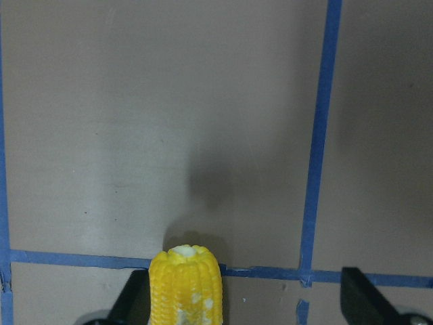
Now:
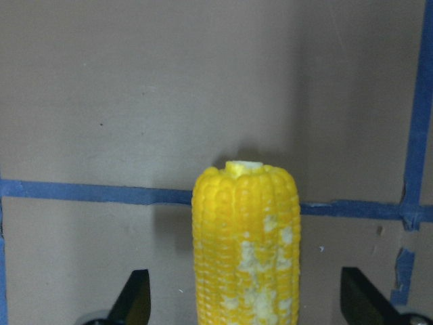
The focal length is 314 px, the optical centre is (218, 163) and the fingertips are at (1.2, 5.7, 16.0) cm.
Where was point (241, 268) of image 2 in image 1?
out of view
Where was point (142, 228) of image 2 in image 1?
[115, 285]
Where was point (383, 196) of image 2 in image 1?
[286, 264]
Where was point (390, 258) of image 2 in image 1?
[292, 306]
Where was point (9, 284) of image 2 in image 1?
out of view
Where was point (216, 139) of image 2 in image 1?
[168, 224]
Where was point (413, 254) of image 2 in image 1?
[308, 303]
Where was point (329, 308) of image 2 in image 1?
out of view
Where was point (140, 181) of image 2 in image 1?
[114, 252]
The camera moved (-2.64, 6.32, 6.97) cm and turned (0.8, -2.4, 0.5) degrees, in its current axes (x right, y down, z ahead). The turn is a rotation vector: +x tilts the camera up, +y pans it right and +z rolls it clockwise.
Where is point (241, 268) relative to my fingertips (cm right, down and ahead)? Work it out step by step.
Match in image 1: out of view, so can't triangulate
Estimated depth ≈ 13.0 cm
Right of the camera = (x - centre x) × depth / focal length = (241 - 218) × 13.0 / 314 = 1.0 cm
Down from the camera = (y - centre y) × depth / focal length = (268 - 163) × 13.0 / 314 = 4.3 cm
From the fingertips = (right, down, depth) - fingertips = (1.0, 4.3, 13.0) - (1.2, 5.7, 16.0) = (-0.2, -1.4, -3.0) cm
Between the fingers? maybe
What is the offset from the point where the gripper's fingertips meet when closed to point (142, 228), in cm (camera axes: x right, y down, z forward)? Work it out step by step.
Match in image 1: (115, 285)
Lens distortion: small
Without the rotation = (115, 285) rotated by (-0.8, 2.4, -0.5) degrees = (130, 289)
Parallax in y = 289 - 228 = 61 px
Pixels from centre = 289 - 163 = 126 px
Depth = (focal length × move down - pixels from centre × move ahead) / parallax = (314 × 6.32 - 126 × 6.97) / 61 = (1984.48 - 878.22) / 61 = 1106.26 / 61 = 18.1 cm
Right of the camera = (x - centre x) × depth / focal length = (142 - 218) × 18.1 / 314 = -4.4 cm
Down from the camera = (y - centre y) × depth / focal length = (228 - 163) × 18.1 / 314 = 3.7 cm
From the fingertips = (right, down, depth) - fingertips = (-4.4, 3.7, 18.1) - (1.2, 5.7, 16.0) = (-5.6, -2.0, 2.1) cm
Between the fingers? no
